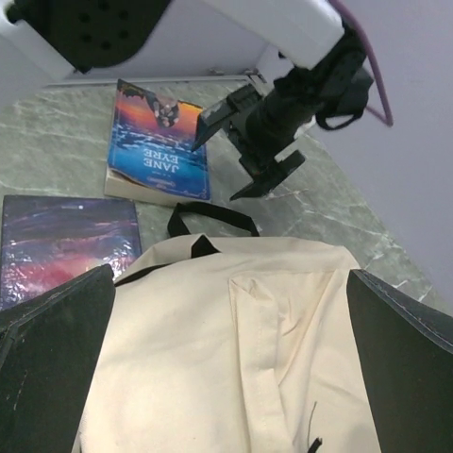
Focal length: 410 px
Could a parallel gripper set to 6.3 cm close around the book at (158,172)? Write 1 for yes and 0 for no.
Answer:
0
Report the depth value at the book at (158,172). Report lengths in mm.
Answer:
In camera coordinates, the book at (158,172) has a depth of 574 mm.
